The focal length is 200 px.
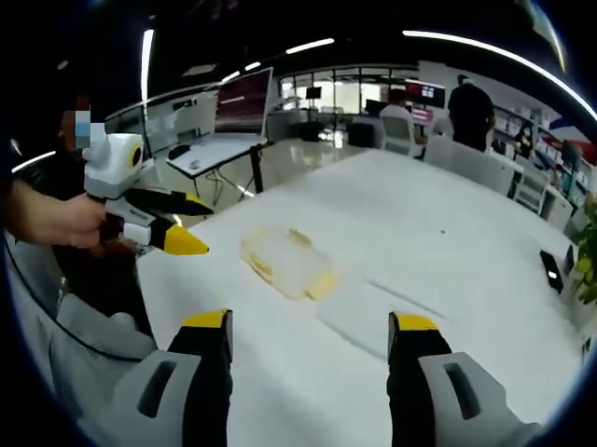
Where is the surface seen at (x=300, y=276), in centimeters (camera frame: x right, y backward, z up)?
(-0.9, -32.4, -8.3)

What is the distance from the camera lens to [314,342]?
9.02 inches

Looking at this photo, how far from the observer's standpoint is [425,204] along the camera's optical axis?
50.7 cm

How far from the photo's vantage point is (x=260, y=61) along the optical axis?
394.3 centimetres

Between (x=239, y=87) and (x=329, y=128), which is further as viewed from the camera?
(x=329, y=128)

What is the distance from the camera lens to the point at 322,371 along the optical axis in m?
0.194

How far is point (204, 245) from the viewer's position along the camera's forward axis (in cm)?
18.8

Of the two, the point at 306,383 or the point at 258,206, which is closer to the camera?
the point at 306,383

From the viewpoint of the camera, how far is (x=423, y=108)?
7.250 feet

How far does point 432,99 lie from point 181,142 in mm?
5888

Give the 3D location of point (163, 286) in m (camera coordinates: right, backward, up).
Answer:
(-0.278, -0.299, -0.117)

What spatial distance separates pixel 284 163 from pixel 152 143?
409.1 cm

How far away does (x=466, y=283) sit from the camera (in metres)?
0.271

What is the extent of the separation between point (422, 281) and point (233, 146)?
1.981ft

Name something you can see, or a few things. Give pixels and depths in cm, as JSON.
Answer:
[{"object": "container", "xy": [285, 264], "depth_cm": 34.8}]

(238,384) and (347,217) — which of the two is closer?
(238,384)

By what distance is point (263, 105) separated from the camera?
19.48 inches

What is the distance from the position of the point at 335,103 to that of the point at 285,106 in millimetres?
1421
